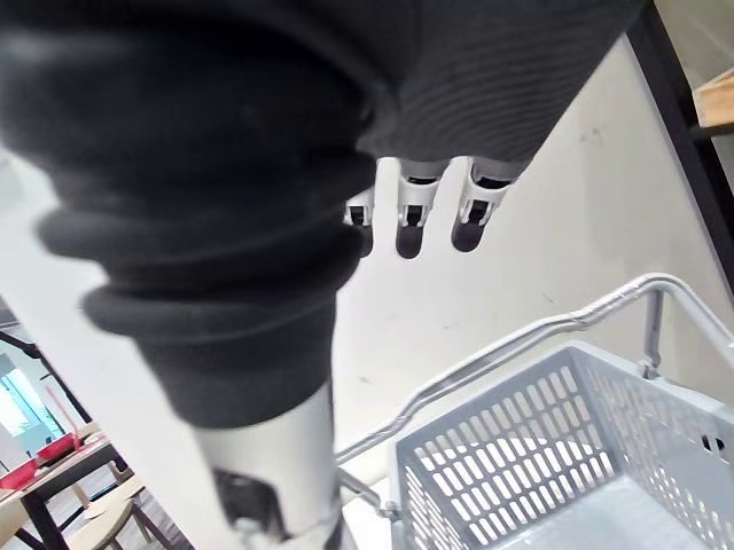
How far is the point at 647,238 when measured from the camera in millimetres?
522

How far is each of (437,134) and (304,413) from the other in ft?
0.229

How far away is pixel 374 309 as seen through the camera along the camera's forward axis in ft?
1.906

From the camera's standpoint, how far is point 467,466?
0.396 meters

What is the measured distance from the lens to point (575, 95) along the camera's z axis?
6.5 cm

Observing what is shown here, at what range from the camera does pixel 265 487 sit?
0.097 metres

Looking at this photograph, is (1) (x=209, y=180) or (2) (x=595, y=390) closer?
(1) (x=209, y=180)

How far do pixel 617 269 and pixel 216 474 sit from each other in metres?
0.628

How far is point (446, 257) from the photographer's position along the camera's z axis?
21.80 inches

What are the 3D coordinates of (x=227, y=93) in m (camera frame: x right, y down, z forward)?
(-0.014, -0.021, 0.038)

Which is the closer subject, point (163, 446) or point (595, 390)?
point (595, 390)

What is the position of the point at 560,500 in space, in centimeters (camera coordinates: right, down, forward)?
(22.8, 24.0, 39.0)

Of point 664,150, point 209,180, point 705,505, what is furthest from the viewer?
point 664,150

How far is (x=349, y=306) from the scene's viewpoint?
0.584m

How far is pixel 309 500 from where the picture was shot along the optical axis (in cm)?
10.7

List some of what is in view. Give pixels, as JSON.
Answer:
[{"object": "silver wire handle", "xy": [516, 345]}]

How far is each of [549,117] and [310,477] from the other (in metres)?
0.109

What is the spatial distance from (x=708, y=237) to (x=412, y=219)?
1.923 ft
